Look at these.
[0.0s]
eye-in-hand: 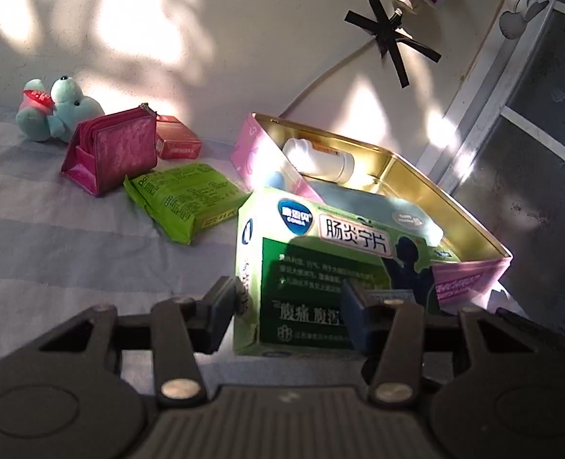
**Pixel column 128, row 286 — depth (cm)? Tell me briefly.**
Roughly 24.3 centimeters.

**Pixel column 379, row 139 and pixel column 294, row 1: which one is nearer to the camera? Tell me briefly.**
Should be pixel column 294, row 1.

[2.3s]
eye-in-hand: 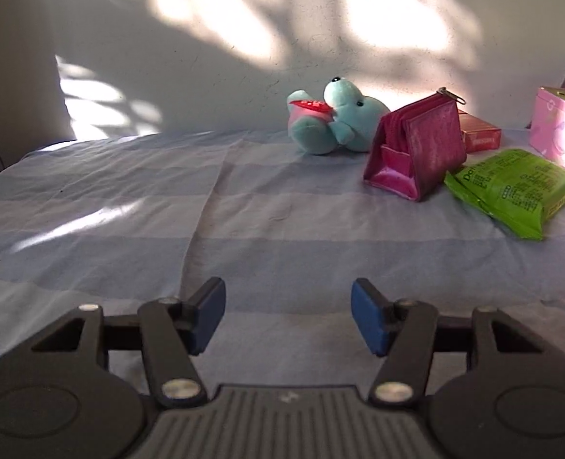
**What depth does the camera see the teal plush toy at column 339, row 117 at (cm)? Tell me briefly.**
Roughly 32.2 centimeters.

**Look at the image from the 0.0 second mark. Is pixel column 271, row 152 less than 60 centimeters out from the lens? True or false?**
True.

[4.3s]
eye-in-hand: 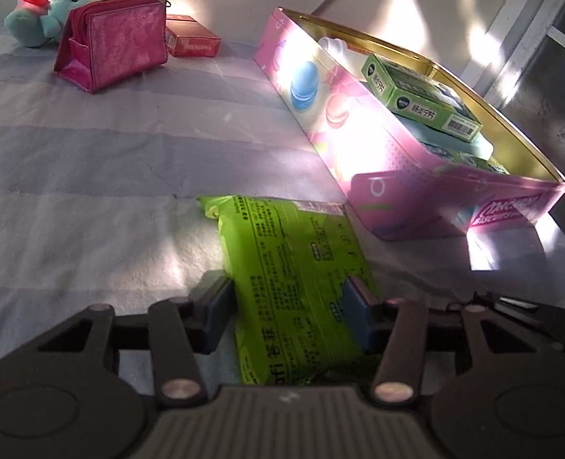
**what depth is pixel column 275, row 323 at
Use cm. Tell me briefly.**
Depth: 14.2 centimeters.

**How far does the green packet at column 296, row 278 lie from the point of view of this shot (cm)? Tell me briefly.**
15.9 centimeters from the camera.

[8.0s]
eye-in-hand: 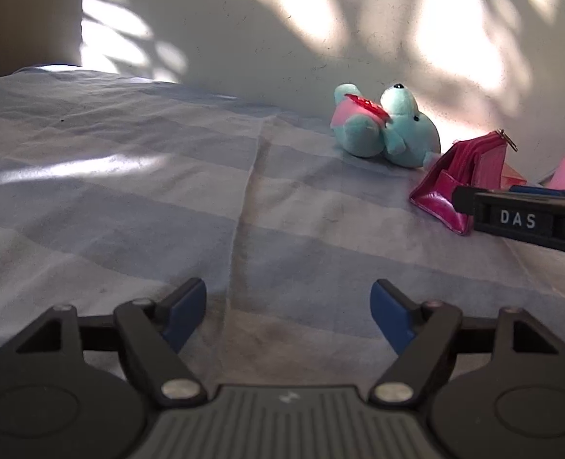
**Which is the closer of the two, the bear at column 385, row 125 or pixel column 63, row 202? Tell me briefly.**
Pixel column 63, row 202 is nearer the lens.

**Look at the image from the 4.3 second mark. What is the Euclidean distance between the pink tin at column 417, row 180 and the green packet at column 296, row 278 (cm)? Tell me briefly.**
Approximately 10.5 centimeters.

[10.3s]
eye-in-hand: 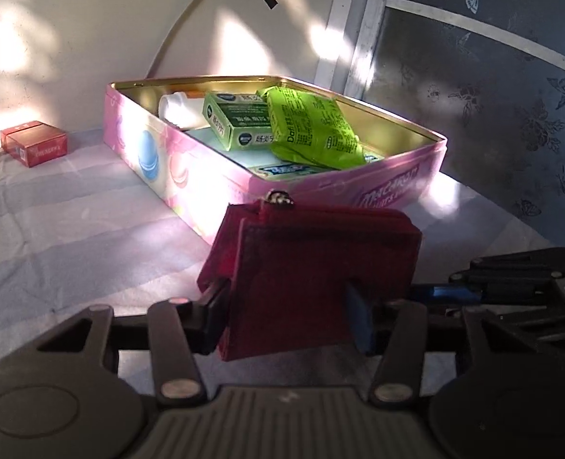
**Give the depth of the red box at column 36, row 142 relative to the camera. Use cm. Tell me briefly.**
Looks like 31.2 centimeters.

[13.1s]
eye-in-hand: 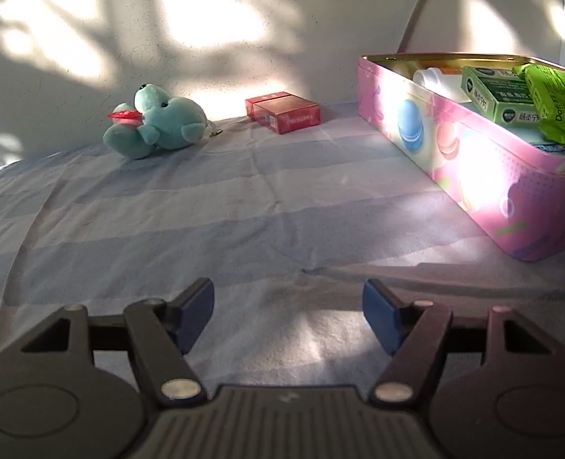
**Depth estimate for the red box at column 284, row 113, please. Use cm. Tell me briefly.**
The depth is 37.4 centimeters.

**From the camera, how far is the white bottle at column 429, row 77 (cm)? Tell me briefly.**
I'd say 37.9 centimeters.

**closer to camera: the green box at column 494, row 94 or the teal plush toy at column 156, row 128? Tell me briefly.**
The green box is closer to the camera.

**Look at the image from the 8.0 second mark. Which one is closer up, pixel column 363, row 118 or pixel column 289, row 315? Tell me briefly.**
Pixel column 289, row 315 is in front.

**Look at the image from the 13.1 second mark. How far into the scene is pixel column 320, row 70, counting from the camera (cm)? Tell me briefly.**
44.2 centimeters or so.

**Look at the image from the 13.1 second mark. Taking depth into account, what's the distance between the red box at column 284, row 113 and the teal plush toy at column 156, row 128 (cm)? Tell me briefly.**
Around 13.6 centimeters.

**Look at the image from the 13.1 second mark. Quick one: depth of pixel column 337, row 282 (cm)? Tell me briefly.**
Somewhere near 19.7 centimeters.

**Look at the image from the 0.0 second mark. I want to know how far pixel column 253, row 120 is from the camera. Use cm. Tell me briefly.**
That's 44.8 centimeters.

